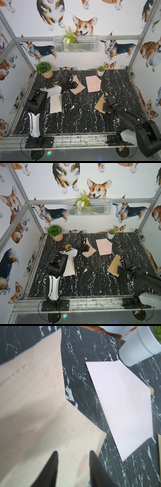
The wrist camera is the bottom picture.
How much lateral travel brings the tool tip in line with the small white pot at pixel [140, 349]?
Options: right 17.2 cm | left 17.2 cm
right 17.2 cm
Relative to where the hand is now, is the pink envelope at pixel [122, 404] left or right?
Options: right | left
right
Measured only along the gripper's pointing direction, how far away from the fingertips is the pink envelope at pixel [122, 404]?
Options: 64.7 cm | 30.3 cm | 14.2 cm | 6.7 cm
14.2 cm
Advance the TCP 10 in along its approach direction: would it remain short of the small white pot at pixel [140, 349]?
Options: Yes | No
No
